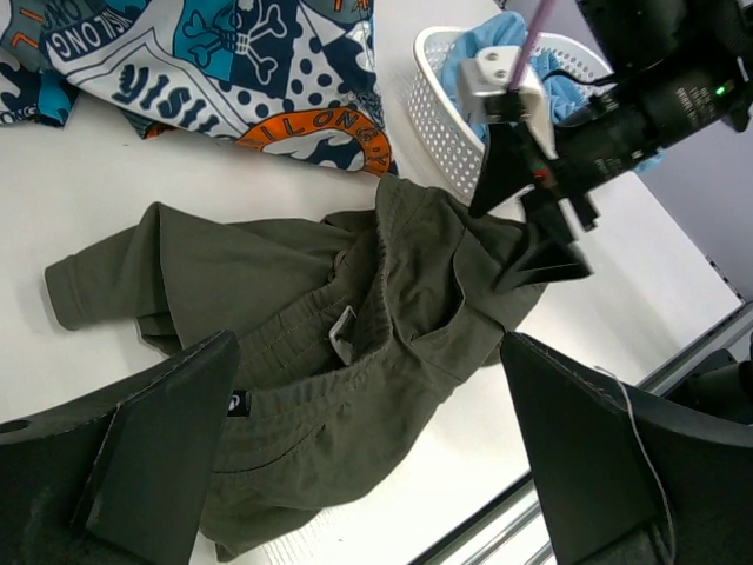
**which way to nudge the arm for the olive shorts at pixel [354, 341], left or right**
Left.

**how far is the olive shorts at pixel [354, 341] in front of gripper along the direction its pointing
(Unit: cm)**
11.4 centimeters.

